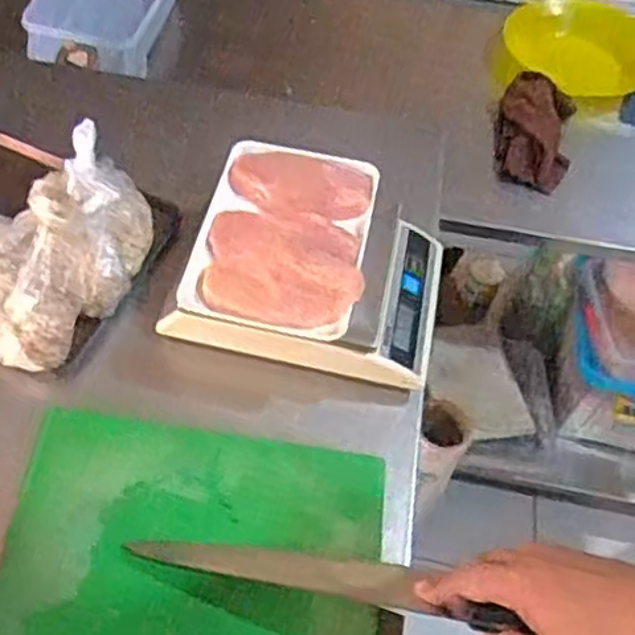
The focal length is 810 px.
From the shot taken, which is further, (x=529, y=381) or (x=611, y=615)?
(x=529, y=381)

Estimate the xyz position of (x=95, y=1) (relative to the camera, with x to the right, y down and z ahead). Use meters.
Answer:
(-0.334, -0.476, 1.173)

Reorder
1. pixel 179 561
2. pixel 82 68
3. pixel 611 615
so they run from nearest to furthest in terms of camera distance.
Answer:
pixel 611 615 < pixel 179 561 < pixel 82 68

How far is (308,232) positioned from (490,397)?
86.7cm

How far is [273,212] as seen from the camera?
0.751 metres

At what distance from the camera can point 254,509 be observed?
2.181 ft

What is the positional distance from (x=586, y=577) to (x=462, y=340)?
1.121m

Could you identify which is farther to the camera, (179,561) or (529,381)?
(529,381)

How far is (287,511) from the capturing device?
0.665 metres

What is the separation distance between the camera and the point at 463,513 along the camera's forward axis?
5.121ft

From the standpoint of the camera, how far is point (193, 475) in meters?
0.681

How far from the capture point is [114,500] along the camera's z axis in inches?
25.91

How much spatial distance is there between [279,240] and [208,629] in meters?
0.329

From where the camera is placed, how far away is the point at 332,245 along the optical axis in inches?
28.82

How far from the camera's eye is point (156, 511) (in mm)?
657

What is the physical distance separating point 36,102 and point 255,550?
68.8 centimetres

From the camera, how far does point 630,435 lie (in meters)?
1.484

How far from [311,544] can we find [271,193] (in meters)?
0.322

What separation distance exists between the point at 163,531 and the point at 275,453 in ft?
0.383

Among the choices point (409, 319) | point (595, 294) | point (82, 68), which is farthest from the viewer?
point (595, 294)

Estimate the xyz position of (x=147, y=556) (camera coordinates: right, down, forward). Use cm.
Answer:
(-13.4, 18.8, 63.1)

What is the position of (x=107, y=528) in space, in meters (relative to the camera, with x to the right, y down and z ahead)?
(-0.169, 0.170, 0.641)
